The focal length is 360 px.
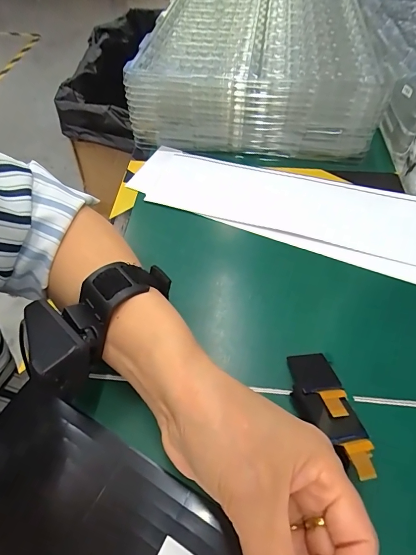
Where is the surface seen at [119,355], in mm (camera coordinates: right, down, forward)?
(-55, 47, 223)

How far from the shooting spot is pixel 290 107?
35.3 cm

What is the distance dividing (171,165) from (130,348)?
0.282 m

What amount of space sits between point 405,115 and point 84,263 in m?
0.366

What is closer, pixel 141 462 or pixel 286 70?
pixel 141 462

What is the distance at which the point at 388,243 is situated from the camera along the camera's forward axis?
1.332 ft

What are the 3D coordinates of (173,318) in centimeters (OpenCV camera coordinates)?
(-2.1, 2.4, 21.6)

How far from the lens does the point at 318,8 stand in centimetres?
48.5

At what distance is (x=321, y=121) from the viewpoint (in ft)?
1.181

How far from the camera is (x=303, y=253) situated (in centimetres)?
32.8

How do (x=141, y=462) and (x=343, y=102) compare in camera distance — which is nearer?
(x=141, y=462)

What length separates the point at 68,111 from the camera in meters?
0.724

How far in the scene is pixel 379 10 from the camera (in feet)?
1.612

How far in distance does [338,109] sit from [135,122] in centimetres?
21.8

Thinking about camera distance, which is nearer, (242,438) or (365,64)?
(242,438)

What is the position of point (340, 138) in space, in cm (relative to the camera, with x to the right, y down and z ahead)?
(14.1, -14.7, 37.2)

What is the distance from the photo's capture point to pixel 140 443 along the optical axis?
23.6 cm

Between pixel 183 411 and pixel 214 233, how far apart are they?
0.212 metres

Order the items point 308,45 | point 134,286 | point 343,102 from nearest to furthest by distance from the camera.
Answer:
1. point 134,286
2. point 343,102
3. point 308,45

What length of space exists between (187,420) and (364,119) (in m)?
0.337

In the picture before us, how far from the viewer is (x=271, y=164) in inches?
15.87

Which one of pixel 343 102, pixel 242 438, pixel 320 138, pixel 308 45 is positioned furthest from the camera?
pixel 308 45

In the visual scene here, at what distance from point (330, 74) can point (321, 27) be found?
0.135 m
